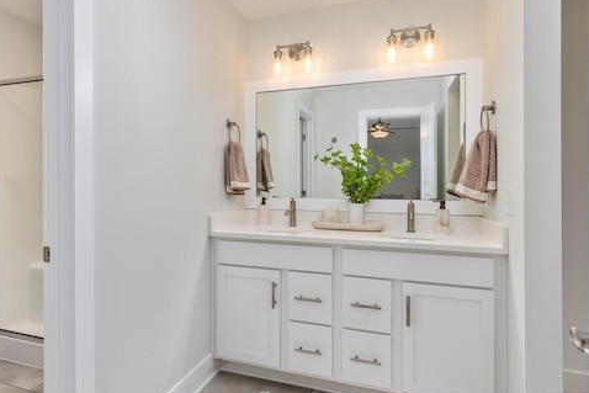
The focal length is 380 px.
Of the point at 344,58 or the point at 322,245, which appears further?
the point at 344,58

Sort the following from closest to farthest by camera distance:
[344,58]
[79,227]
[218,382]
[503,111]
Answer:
[79,227]
[503,111]
[218,382]
[344,58]

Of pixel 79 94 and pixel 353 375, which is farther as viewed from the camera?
pixel 353 375

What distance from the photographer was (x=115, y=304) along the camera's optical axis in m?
1.55

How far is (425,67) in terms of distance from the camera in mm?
2544

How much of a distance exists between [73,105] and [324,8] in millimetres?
1998

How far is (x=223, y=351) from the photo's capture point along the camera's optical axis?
231cm

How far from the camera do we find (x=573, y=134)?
225 centimetres

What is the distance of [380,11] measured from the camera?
8.60 feet

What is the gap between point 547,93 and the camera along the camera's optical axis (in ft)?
5.24

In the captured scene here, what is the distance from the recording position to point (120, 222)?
1575mm

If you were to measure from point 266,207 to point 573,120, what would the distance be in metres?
1.89

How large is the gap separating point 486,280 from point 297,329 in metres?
1.01

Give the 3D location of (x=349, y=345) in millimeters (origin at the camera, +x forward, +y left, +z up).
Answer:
(2107, -290, -811)

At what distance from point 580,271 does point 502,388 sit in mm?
860

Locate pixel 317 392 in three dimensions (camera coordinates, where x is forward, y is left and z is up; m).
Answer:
(2.24, -0.13, -1.14)

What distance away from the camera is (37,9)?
2.67m

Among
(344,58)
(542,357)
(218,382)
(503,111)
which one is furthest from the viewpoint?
(344,58)

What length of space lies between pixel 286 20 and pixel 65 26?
5.90 feet

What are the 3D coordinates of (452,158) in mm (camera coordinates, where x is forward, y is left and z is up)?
(2502, -986, 240)

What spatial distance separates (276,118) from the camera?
9.31 feet

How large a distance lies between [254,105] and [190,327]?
162 centimetres

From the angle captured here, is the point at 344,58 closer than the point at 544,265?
No
